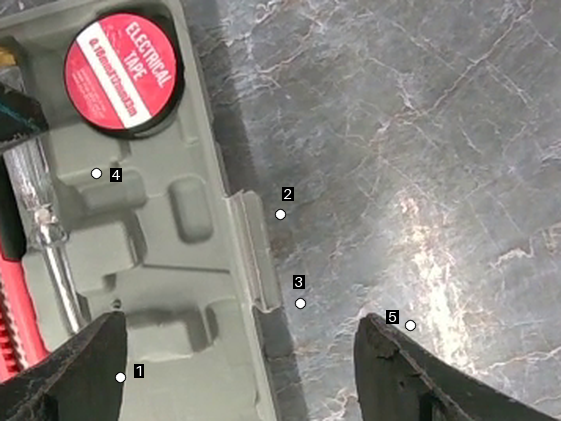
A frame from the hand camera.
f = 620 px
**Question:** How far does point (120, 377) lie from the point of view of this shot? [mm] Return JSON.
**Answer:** {"value_mm": 139}

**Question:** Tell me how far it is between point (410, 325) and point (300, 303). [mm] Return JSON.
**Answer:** {"value_mm": 44}

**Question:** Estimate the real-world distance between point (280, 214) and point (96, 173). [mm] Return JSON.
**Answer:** {"value_mm": 73}

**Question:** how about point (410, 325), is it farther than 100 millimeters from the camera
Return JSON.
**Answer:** {"value": true}

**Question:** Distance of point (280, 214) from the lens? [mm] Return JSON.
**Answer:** {"value_mm": 245}

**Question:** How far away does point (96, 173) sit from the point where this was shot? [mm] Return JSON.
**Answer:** {"value_mm": 234}

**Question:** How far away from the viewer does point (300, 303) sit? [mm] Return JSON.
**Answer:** {"value_mm": 246}

